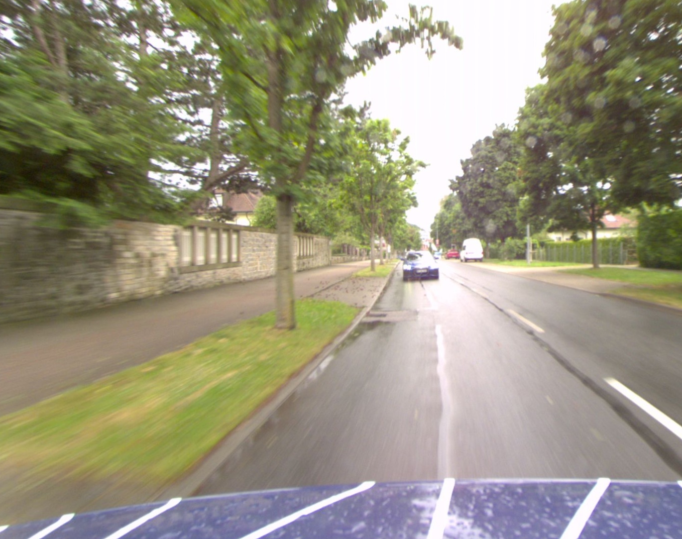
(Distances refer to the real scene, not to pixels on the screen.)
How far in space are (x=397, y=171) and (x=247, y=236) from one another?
1184 centimetres

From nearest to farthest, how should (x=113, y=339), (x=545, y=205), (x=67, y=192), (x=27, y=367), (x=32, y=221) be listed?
1. (x=27, y=367)
2. (x=113, y=339)
3. (x=32, y=221)
4. (x=67, y=192)
5. (x=545, y=205)

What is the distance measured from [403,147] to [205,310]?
19180 mm

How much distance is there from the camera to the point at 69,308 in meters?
10.5

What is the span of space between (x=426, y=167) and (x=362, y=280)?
28.9 feet

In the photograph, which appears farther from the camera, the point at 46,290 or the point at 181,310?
the point at 181,310

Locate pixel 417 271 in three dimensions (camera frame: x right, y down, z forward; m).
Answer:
(3.98, 0.07, 22.48)

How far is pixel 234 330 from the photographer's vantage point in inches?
363

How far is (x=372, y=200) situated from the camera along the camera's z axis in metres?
29.9

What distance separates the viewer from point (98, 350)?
770 cm

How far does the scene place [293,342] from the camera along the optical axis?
8287mm

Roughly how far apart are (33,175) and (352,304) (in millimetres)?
7772

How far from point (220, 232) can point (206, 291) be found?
2294 mm

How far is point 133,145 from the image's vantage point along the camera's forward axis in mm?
11035

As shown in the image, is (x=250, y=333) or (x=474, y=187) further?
(x=474, y=187)

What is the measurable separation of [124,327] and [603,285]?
48.7 ft

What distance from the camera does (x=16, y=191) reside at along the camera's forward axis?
10.5 m

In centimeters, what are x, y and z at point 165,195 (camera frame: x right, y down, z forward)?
(-379, -173, 1174)

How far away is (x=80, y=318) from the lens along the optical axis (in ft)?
35.3

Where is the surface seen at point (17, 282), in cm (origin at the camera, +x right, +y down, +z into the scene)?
(-524, 18, 938)

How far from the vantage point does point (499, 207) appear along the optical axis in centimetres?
4347

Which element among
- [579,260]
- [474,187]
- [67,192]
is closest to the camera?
[67,192]

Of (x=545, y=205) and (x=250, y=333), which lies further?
(x=545, y=205)
